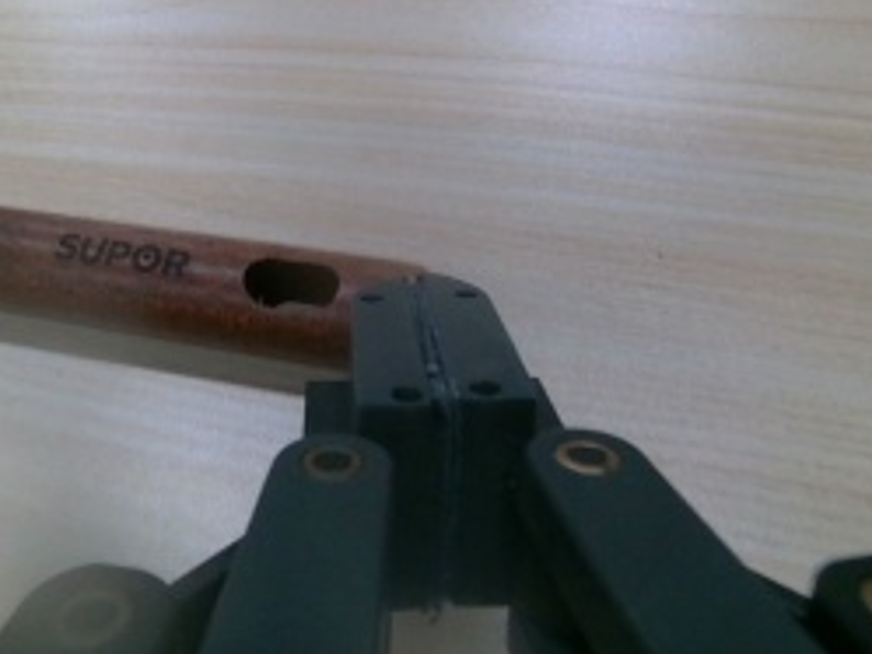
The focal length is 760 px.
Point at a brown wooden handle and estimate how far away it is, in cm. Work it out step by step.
Pixel: (183, 285)
Endpoints: (51, 315), (64, 218)
Apparent size = √((64 − 51)² + (315 − 218)²) = 98 px
Actual size ≈ 1.6 cm
Distance = focal length × actual size / apparent size = 760 × 1.6 / 98 = 12.4 cm
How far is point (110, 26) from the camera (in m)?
0.169
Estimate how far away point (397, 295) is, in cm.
9.3
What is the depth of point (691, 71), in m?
0.150
